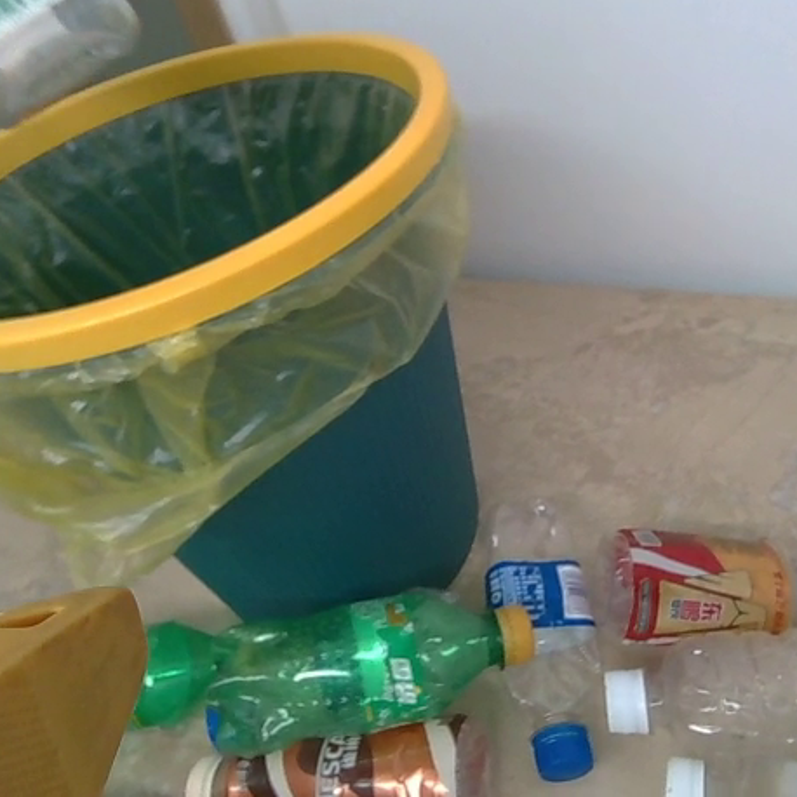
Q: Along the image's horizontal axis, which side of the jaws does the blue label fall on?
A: Right.
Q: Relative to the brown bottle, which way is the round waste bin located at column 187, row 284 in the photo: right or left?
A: Left.
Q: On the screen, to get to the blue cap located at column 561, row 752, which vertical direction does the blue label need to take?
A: Down.
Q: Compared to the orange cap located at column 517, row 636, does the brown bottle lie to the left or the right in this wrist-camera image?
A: Left.
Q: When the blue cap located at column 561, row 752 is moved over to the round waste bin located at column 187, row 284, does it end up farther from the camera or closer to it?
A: Closer.
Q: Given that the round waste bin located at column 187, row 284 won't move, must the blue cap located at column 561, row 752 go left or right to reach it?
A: Left.
